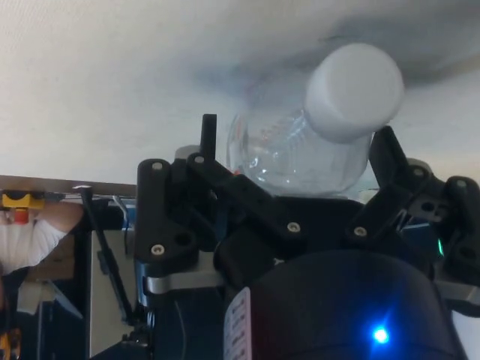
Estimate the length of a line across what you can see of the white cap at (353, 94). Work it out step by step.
Actual size ~ 3.2 cm
Opposite edges: (330, 54), (374, 131)
Size in the image = sqrt((374 - 330)**2 + (131 - 54)**2) = 89 px
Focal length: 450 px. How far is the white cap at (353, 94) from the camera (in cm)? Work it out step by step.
Depth = focal length * actual size / size in the image = 450 * 3.2 / 89 = 16.2 cm
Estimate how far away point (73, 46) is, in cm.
20.1
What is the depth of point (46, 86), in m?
0.253
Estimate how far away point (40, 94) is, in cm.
26.8
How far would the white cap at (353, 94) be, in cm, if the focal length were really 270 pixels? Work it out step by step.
Depth = focal length * actual size / size in the image = 270 * 3.2 / 89 = 9.7 cm
